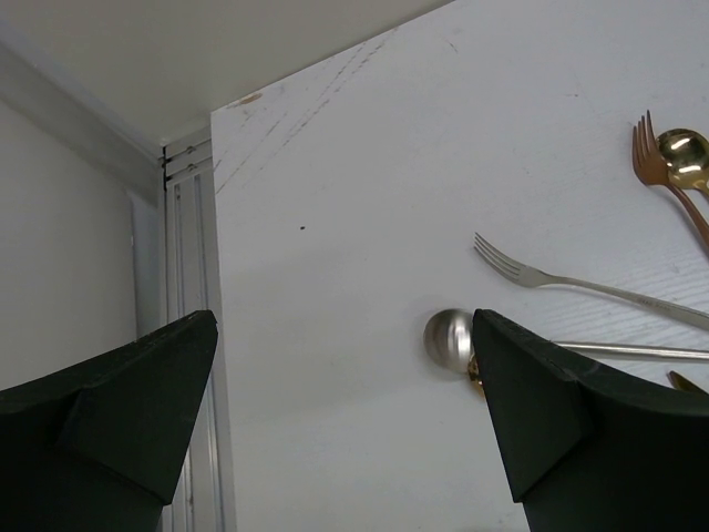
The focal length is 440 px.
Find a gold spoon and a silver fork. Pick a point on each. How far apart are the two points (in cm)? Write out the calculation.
Gold spoon: at (682, 146), depth ≈ 31.3 cm
Silver fork: at (525, 276), depth ≈ 33.3 cm
Offset across the image ≈ 14.4 cm
Depth offset = 33.3 - 31.3 = 2.0 cm
Straight-line distance = sqrt(offset across the image^2 + depth offset^2) = sqrt(14.4^2 + 2.0^2) = 14.5 cm
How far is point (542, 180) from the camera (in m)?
0.36
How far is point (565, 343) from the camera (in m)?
0.31
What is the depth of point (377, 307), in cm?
36.7
